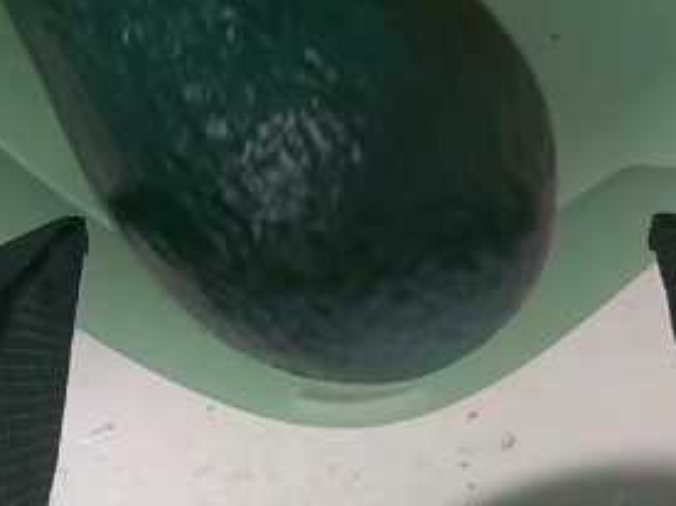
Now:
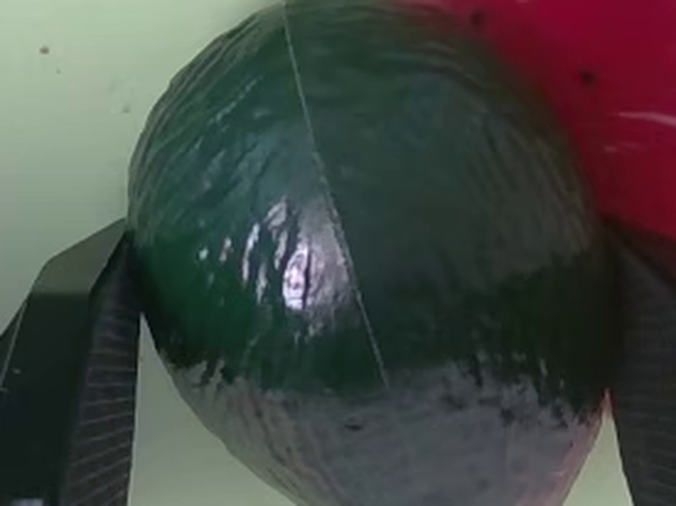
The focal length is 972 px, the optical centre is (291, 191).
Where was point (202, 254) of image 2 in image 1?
moved
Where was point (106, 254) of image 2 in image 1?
on the gripper
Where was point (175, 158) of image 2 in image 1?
moved
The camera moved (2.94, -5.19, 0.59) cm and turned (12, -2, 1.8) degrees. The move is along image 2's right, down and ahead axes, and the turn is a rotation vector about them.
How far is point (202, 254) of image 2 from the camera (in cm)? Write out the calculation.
In image 1: it moved, so can't triangulate
Depth ≈ 10.5 cm
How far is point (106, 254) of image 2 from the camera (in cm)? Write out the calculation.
In image 1: it moves with the camera, so can't triangulate
Depth ≈ 11.4 cm
